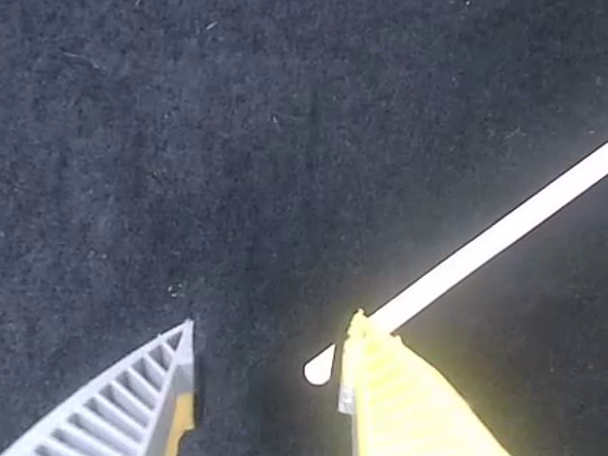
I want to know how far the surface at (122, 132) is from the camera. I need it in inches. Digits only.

5.8

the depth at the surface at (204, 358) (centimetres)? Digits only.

14.7

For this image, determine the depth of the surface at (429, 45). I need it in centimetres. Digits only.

15.6

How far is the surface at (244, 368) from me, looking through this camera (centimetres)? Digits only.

14.7

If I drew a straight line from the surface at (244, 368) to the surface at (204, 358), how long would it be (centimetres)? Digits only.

0.9

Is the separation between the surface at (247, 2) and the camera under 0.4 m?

Yes.

